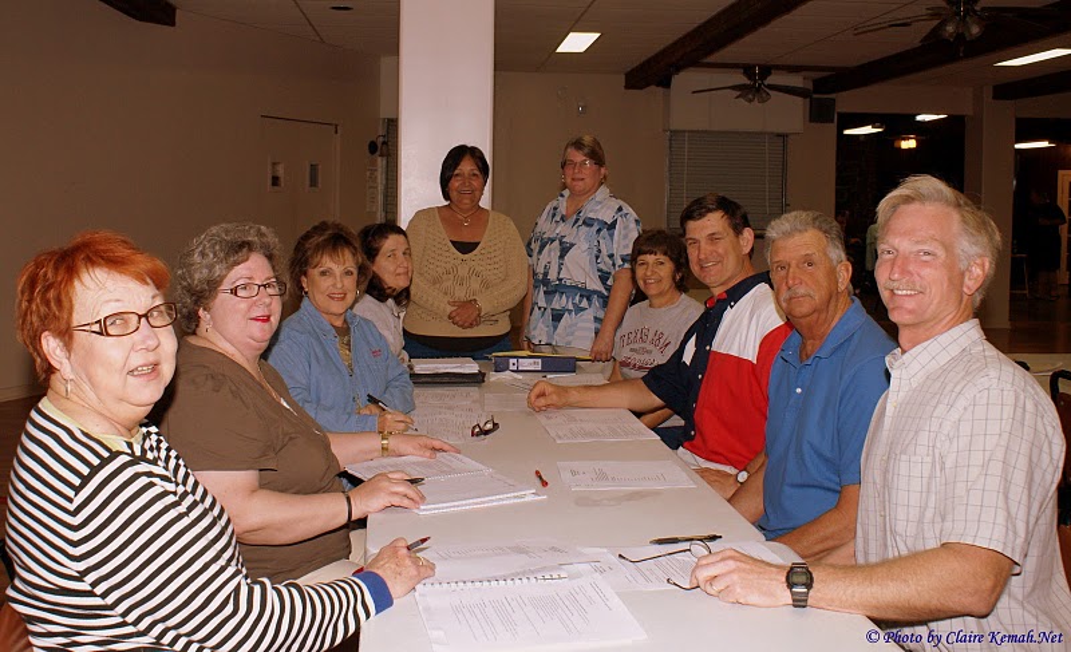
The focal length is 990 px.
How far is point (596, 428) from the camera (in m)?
3.086
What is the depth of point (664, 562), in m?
1.895
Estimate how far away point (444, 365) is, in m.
4.053
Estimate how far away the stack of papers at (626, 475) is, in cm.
246.1
